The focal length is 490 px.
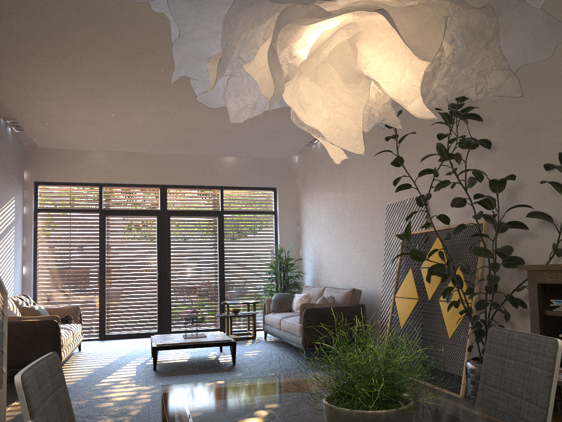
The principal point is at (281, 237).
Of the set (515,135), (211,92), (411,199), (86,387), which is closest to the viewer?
(211,92)

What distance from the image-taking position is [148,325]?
9232mm

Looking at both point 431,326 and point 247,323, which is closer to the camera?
point 431,326

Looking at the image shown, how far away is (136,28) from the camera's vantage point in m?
4.46

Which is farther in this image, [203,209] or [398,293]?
[203,209]

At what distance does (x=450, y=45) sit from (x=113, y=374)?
5511 millimetres

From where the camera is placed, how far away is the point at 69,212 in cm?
900

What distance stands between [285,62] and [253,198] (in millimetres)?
8600

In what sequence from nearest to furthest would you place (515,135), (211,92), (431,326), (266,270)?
(211,92)
(515,135)
(431,326)
(266,270)

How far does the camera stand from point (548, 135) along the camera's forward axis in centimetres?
391

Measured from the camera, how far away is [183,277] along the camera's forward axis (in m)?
9.48

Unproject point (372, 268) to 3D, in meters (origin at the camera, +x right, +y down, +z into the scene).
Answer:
(1.29, 0.43, 6.88)

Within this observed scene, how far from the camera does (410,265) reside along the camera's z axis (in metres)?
5.64

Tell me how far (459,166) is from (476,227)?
68 centimetres

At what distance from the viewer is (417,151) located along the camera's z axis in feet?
18.9

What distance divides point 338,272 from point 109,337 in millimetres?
4405

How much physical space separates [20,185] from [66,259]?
151 centimetres

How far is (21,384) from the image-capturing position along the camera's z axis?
122cm

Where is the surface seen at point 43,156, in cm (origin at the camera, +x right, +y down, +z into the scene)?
(-429, -147, 878)

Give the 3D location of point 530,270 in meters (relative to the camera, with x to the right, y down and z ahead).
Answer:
(1.79, 0.23, 3.49)

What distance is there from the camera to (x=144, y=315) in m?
9.23

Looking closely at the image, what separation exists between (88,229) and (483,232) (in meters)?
7.12
